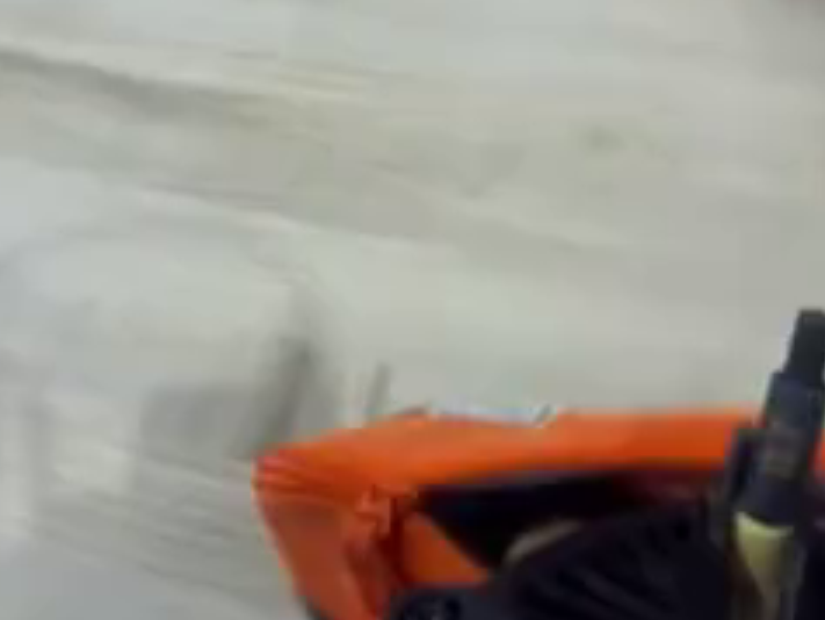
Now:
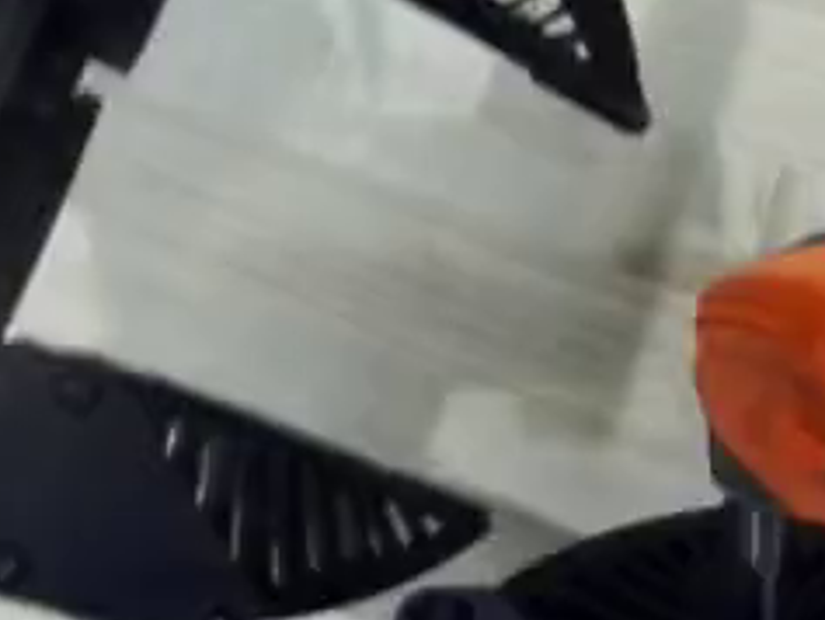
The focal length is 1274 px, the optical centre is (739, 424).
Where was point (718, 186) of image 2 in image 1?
[331, 382]
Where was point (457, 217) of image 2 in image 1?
[117, 430]
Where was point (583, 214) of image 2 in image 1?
[219, 417]
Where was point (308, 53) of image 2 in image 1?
out of view
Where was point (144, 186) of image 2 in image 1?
out of view
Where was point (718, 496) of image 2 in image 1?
out of view
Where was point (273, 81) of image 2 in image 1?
out of view
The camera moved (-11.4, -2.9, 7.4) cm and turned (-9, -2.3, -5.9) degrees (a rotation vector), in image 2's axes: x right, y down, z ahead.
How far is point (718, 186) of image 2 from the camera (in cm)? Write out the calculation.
Match in image 1: (331, 382)
Lens distortion: small
Corrected for the turn = (331, 382) rotated by (9, 2.3, 5.9) degrees = (396, 141)
Shift in x = 396 - 718 = -322 px
Pixels from centre = 396 - 739 = -343 px
Depth = (focal length × move right - pixels from centre × move ahead) / shift = (1274 × (-11.4) - (-343) × 7.4) / (-322) = (-14523.6 - (-2538.2)) / (-322) = -11985.4 / (-322) = 37.2 cm
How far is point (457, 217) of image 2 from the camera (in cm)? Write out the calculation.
Match in image 1: (117, 430)
Lens distortion: small
Corrected for the turn = (117, 430) rotated by (9, 2.3, 5.9) degrees = (183, 169)
Shift in x = 183 - 457 = -274 px
Pixels from centre = 183 - 739 = -556 px
Depth = (focal length × move right - pixels from centre × move ahead) / shift = (1274 × (-11.4) - (-556) × 7.4) / (-274) = (-14523.6 - (-4114.4)) / (-274) = -10409.2 / (-274) = 38.0 cm
